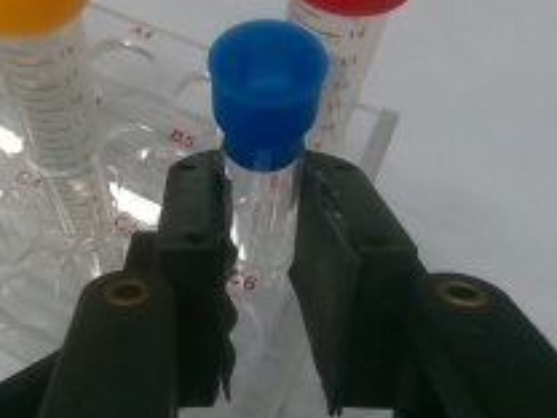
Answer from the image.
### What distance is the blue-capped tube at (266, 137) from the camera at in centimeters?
7.2 cm

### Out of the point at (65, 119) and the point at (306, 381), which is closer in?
the point at (65, 119)

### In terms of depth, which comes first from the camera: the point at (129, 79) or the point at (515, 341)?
the point at (515, 341)

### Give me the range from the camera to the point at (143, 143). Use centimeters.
12.5 cm

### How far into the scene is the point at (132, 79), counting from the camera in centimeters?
13.2 cm

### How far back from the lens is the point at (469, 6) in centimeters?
26.1 cm

